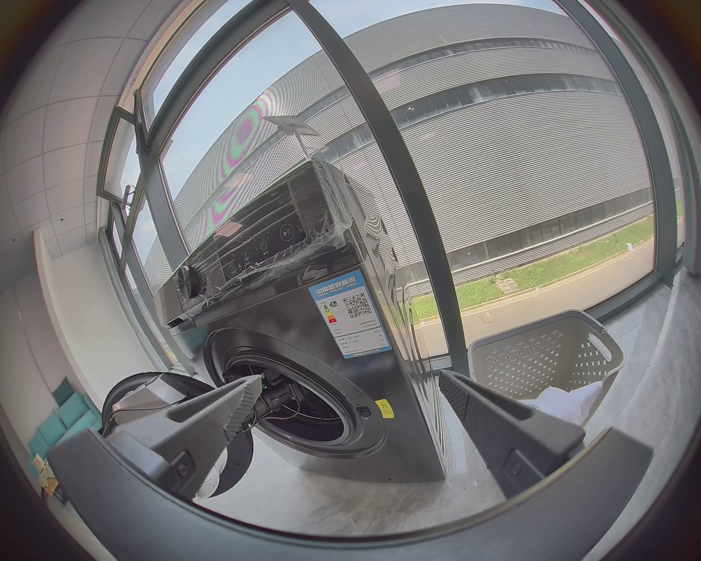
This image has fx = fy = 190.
### How much is the distance from the spot at (178,337) to the spot at (223,255) in centimetres? Return JSON.
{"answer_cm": 37.5}

### Find out if the spot at (423,432) is farther than 45 cm from the camera
Return JSON.
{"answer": false}

### How far does the camera sit from the spot at (178,337) in centimetres? Return JSON.
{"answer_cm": 39.4}

### Give the 3D distance separating the spot at (300,366) and the spot at (394,439). Use centimetres. Return JSON.
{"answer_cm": 24.8}

